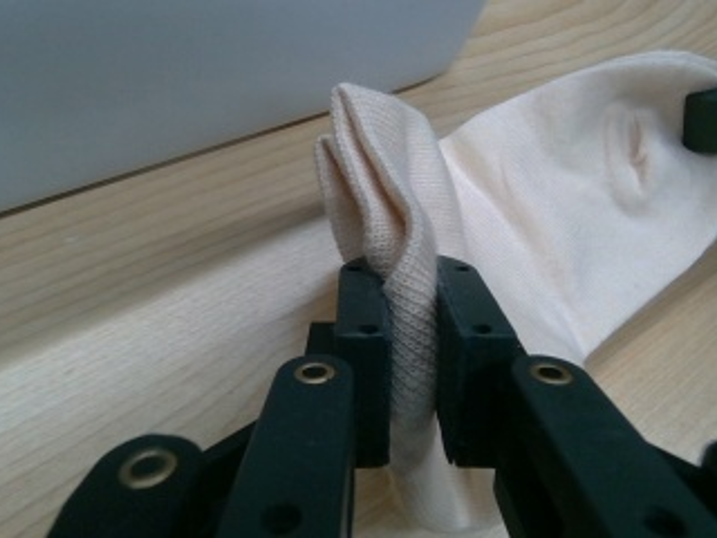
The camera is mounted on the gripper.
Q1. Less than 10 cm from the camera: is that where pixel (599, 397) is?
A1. yes

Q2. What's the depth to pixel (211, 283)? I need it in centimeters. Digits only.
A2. 14.6

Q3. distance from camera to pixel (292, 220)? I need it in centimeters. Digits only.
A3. 16.3

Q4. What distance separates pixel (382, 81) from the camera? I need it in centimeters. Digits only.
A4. 18.9

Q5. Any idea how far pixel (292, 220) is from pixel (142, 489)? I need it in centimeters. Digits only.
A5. 11.6

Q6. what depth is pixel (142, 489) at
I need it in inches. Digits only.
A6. 2.2

